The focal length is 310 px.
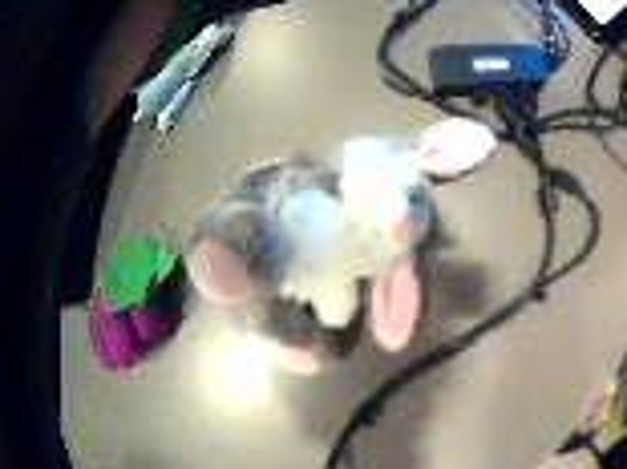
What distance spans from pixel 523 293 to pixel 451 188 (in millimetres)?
93

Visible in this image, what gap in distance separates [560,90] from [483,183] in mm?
118

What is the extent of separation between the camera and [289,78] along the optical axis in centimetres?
24.7

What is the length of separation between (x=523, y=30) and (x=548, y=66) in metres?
0.05

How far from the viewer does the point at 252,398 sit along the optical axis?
0.752 ft

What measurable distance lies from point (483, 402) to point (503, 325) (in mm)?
63

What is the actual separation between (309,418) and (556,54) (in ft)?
1.17

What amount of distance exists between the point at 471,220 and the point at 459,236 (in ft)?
0.05

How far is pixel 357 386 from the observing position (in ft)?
0.68

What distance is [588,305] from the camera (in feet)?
0.54

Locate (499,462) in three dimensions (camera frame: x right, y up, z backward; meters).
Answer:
(0.123, -0.184, -0.171)

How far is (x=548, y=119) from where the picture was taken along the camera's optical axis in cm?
19.0

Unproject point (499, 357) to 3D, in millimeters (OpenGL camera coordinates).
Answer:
(125, -90, -181)

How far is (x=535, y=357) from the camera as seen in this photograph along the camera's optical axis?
0.17 meters

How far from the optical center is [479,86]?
199 millimetres

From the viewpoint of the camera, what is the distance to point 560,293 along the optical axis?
0.17 m

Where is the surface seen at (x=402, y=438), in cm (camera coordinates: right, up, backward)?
(4.9, -14.9, -19.5)

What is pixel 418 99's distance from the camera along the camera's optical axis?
0.22m
